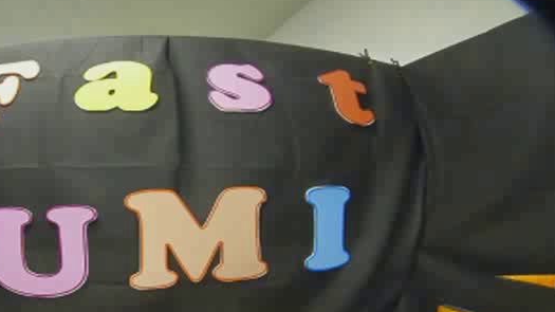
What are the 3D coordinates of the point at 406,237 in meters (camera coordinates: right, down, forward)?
(0.324, 0.188, 0.751)

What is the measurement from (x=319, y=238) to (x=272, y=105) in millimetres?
372

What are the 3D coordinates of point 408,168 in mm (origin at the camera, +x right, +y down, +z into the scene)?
(345, 17, 828)

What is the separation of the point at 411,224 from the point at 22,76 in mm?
997

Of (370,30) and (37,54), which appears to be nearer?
(37,54)

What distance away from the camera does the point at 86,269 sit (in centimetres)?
54.9

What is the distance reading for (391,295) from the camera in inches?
27.30

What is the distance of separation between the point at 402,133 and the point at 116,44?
0.761 meters

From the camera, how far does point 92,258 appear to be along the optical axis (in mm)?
562

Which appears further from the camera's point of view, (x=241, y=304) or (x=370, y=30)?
(x=370, y=30)

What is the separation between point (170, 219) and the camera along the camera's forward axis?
0.644 meters

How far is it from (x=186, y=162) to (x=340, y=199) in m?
0.364

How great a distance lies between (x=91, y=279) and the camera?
547mm

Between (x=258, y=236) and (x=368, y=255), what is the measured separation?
0.263m

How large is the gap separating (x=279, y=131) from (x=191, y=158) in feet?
0.773

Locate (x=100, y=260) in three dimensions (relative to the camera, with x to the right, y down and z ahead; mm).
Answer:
(-342, 235, 568)

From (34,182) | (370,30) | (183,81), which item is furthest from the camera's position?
(370,30)

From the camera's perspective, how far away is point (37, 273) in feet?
1.646

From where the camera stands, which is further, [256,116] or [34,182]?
[256,116]

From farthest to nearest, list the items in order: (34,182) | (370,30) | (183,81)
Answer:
(370,30) → (183,81) → (34,182)

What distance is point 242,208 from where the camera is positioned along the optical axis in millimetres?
717

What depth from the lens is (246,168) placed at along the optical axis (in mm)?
759

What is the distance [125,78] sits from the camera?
0.712m
